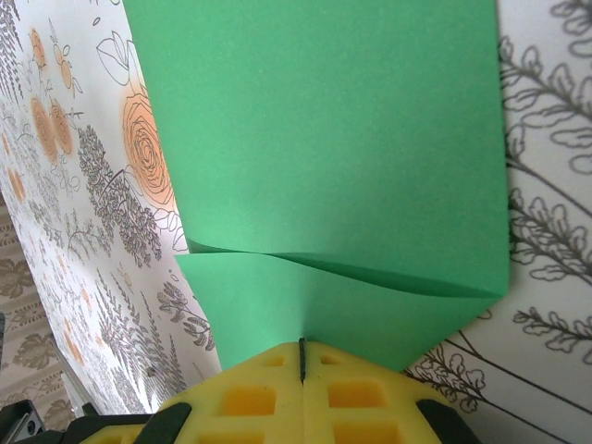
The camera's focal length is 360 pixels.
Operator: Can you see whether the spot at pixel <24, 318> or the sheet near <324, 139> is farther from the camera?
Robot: the spot at pixel <24, 318>
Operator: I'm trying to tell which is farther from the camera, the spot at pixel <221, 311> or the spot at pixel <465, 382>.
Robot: the spot at pixel <221, 311>
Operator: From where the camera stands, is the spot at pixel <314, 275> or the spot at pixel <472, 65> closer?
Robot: the spot at pixel <472, 65>
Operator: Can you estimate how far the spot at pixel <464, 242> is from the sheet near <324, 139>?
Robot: around 1.3 inches
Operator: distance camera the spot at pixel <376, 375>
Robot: around 2.8 inches
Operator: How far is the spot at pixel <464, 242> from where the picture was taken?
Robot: around 2.2 inches
